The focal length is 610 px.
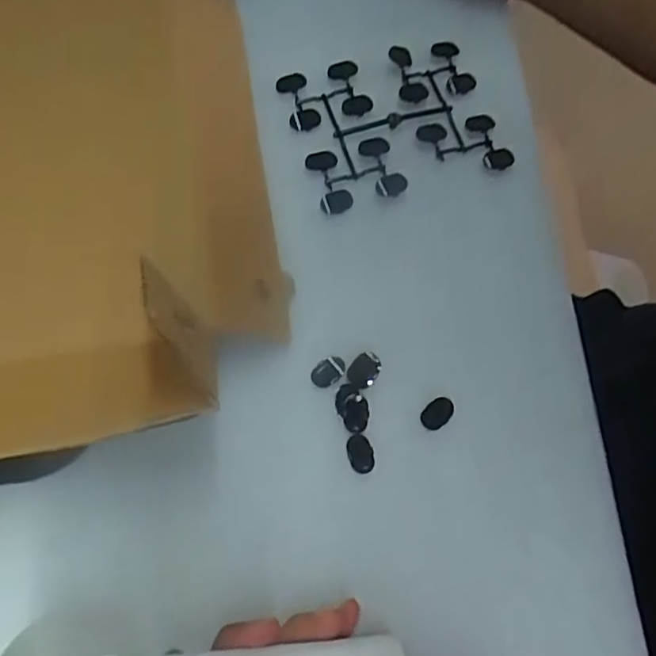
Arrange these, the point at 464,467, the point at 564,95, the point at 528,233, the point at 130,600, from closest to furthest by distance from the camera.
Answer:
1. the point at 130,600
2. the point at 464,467
3. the point at 528,233
4. the point at 564,95

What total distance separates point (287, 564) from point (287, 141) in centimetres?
24.2

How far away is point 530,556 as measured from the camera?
31.2cm

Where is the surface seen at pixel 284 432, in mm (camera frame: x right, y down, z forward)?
(-23, 54, 320)

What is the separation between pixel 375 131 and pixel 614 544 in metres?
0.265

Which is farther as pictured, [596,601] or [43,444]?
[596,601]

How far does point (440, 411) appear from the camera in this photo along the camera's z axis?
32.5 cm

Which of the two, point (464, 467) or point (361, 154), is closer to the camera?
point (464, 467)

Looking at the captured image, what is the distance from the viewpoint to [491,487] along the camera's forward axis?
12.62 inches

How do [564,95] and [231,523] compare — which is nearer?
[231,523]

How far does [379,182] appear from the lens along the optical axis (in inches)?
14.28

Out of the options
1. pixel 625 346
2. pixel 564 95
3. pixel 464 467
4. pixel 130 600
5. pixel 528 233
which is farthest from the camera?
pixel 625 346

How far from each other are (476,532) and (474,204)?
18.8 centimetres

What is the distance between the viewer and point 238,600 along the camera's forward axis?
0.967 feet

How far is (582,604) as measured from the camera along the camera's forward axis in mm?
305

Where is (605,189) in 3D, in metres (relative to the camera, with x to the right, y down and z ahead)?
(0.216, -0.108, 0.478)

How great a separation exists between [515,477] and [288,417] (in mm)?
124

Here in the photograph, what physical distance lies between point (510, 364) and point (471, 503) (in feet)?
0.256

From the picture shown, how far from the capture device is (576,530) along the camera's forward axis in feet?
1.038

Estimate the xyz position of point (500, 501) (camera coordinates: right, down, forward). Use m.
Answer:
(0.090, 0.090, 0.319)

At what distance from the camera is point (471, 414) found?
326mm

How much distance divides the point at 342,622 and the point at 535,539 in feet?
0.379

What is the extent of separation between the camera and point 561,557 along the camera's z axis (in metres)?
0.312
